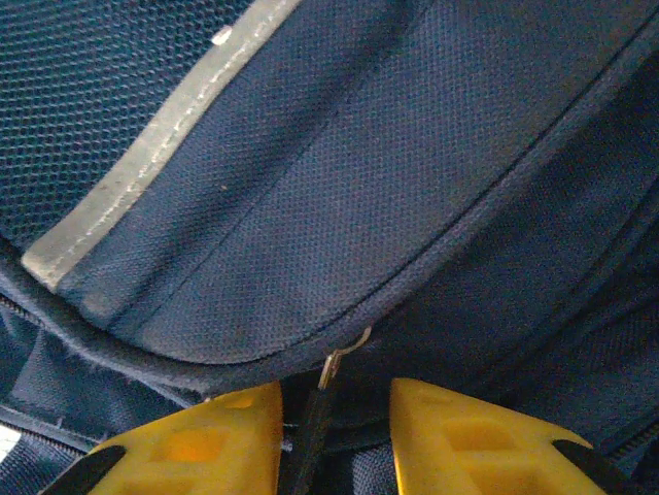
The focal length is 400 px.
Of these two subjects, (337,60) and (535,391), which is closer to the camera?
(337,60)

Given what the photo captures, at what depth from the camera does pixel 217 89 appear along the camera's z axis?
0.249ft

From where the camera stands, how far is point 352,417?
0.093 meters

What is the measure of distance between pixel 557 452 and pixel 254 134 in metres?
0.072

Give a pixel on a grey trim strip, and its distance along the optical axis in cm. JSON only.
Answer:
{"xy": [154, 144], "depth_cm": 7.8}

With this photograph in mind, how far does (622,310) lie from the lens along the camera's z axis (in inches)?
3.67

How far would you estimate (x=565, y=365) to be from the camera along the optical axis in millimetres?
95

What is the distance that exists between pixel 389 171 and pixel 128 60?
0.056 meters

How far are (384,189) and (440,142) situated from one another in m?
0.013

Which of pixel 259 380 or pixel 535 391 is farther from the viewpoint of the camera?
pixel 535 391

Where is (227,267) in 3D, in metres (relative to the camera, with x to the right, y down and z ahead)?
(-0.020, 0.004, 0.076)

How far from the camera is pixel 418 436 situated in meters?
0.068

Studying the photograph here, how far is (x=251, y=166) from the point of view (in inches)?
2.89

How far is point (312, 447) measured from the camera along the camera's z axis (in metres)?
0.081

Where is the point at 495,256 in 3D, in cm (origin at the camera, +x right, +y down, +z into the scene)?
(3.7, 0.2, 9.2)

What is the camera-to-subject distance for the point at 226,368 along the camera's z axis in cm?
7.3

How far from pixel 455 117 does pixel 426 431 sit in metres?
0.054
